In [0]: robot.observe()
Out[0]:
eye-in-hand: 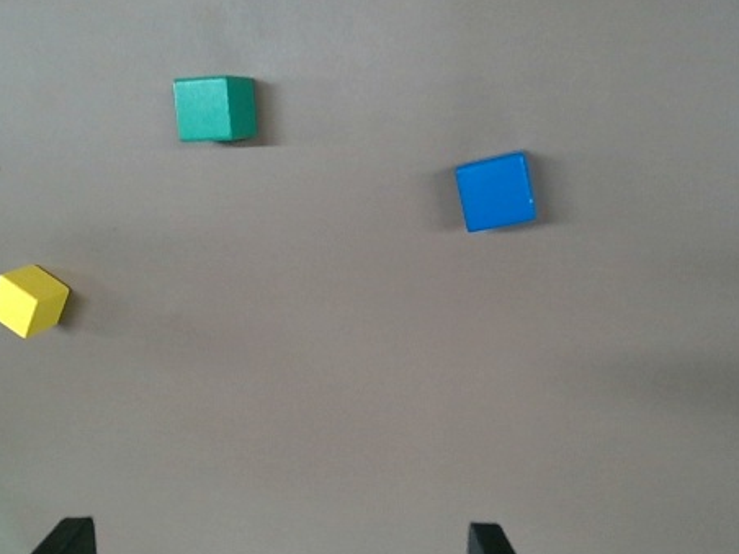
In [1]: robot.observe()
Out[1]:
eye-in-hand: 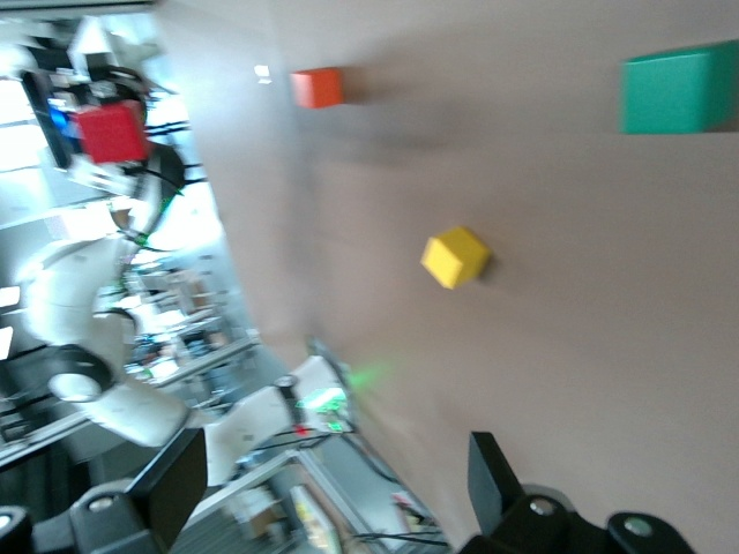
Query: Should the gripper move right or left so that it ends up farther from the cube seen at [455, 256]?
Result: left
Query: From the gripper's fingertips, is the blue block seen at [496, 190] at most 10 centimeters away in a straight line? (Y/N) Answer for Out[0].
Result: N
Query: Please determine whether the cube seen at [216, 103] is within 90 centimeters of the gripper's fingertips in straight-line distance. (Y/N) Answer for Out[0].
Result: Y
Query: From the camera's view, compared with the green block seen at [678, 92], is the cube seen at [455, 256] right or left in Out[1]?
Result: left
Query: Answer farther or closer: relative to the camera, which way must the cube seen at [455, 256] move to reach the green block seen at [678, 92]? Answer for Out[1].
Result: closer
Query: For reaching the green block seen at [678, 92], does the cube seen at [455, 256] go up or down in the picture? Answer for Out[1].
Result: up
